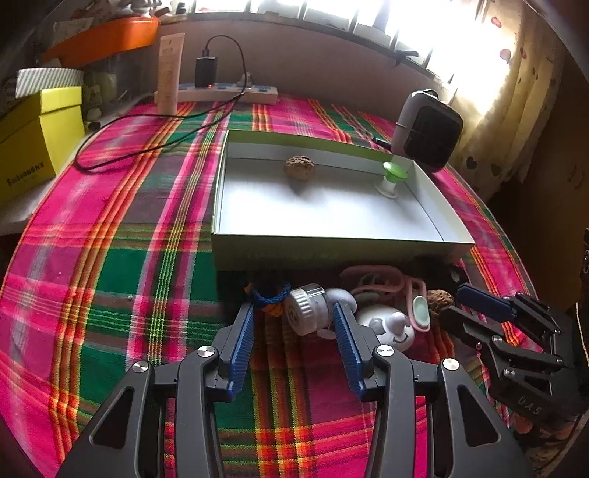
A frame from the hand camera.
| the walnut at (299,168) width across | 29 mm. |
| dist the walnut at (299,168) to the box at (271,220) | 63 mm. |
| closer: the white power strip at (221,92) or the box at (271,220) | The box. |
